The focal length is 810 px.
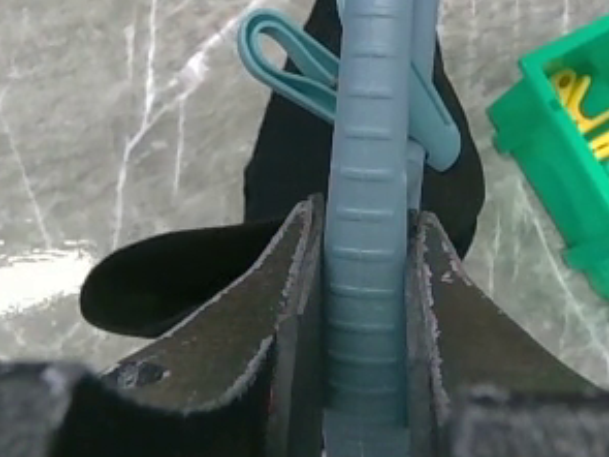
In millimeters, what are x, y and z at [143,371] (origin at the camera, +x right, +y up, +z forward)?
(-15, -13, 81)

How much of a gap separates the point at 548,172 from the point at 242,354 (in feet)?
1.461

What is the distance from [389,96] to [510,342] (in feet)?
0.170

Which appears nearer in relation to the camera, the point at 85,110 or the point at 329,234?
the point at 329,234

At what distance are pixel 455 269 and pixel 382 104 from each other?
0.099ft

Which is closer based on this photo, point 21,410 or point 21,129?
point 21,410

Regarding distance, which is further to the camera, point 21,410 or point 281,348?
point 281,348

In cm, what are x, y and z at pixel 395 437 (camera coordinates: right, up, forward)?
(1.4, -3.1, 12.4)

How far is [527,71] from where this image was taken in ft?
1.510

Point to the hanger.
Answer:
(387, 1)

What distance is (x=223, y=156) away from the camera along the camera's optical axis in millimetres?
492

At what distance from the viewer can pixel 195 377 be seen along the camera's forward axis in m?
0.078

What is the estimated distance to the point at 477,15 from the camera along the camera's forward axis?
55.4cm

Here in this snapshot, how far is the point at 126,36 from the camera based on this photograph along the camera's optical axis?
0.494 m

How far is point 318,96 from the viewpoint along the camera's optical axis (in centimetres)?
17.6

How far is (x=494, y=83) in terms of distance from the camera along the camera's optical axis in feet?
1.782

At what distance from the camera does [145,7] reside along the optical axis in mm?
501
